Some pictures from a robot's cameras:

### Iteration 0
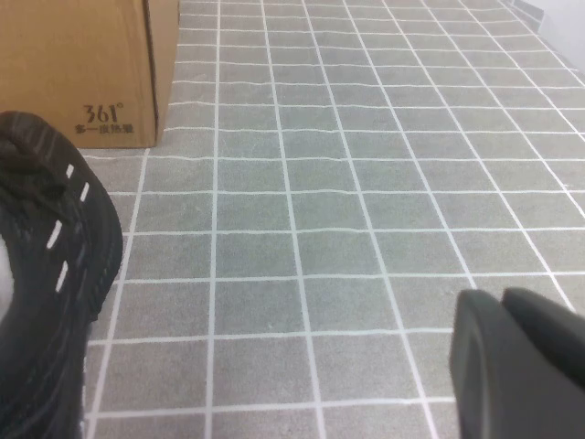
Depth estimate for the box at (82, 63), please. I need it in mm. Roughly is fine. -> 347

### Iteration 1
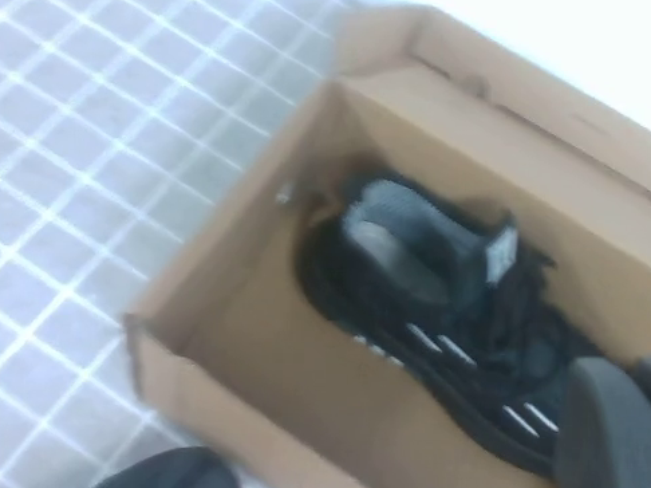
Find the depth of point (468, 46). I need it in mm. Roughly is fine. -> 657
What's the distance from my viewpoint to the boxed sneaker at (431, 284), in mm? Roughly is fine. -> 560

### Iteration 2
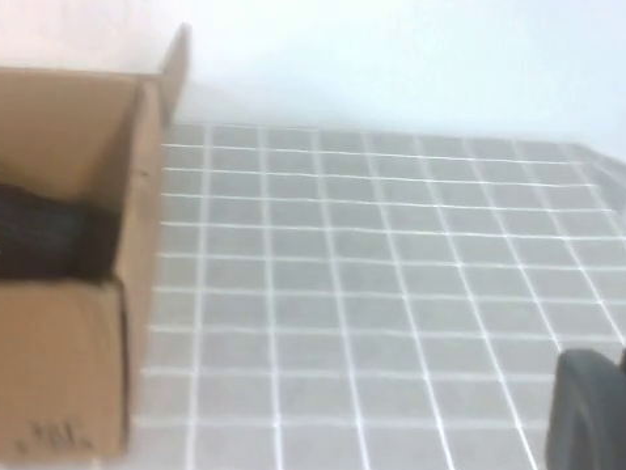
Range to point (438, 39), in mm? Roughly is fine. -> 697
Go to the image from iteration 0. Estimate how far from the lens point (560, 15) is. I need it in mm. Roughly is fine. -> 740
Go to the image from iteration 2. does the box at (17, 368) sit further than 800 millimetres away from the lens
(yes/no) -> no
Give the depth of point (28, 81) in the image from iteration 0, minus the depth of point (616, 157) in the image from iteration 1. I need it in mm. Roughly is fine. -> -281
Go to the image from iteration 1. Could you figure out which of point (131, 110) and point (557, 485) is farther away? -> point (131, 110)
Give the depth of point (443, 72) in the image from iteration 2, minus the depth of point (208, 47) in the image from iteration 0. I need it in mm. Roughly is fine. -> 182
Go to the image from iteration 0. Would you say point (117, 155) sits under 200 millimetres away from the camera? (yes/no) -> no
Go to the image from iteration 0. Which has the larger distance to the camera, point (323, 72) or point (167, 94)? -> point (323, 72)
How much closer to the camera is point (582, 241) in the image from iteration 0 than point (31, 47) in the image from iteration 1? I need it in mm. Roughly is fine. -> 310
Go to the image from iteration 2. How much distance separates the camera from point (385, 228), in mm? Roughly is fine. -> 619
